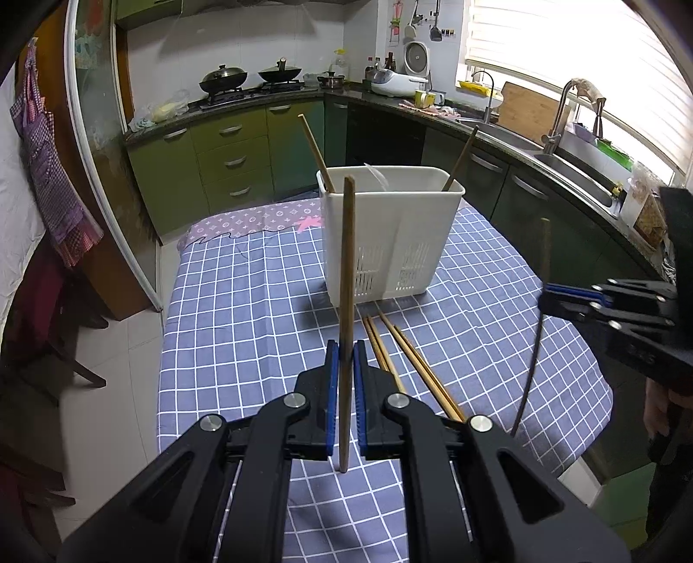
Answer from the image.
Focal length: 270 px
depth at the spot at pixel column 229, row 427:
2.7 in
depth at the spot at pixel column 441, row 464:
2.0 in
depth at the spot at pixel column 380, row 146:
48.2 in
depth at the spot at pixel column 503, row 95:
37.0 in
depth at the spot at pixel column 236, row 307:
13.0 in
